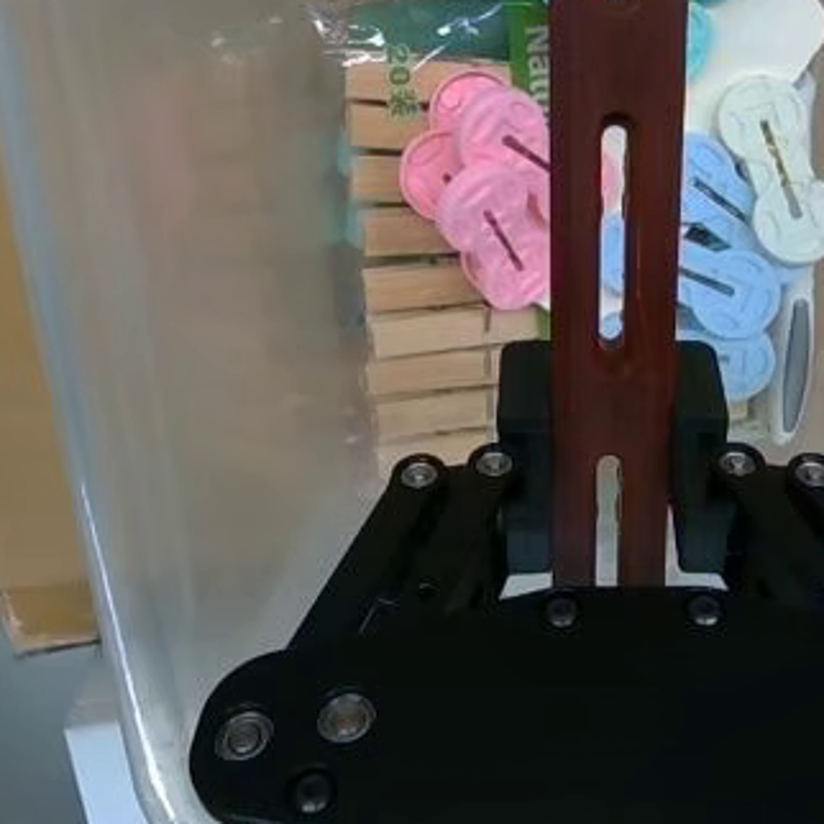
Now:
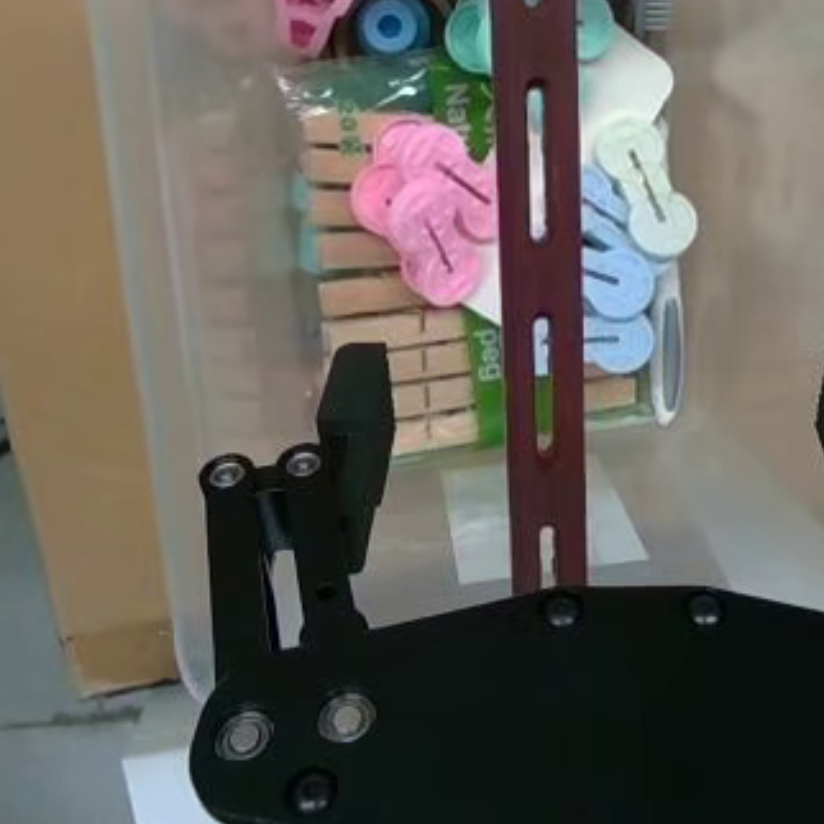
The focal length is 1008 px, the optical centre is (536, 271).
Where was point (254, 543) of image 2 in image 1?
on the gripper
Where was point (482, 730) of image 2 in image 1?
on the gripper
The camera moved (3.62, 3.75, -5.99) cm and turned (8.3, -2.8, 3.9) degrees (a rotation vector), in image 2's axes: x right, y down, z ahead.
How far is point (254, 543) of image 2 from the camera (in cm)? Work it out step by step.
In image 1: it moves with the camera, so can't triangulate
Depth by eye ≈ 14.5 cm
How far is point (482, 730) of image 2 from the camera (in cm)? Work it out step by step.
In image 1: it moves with the camera, so can't triangulate
Depth by eye ≈ 10.7 cm
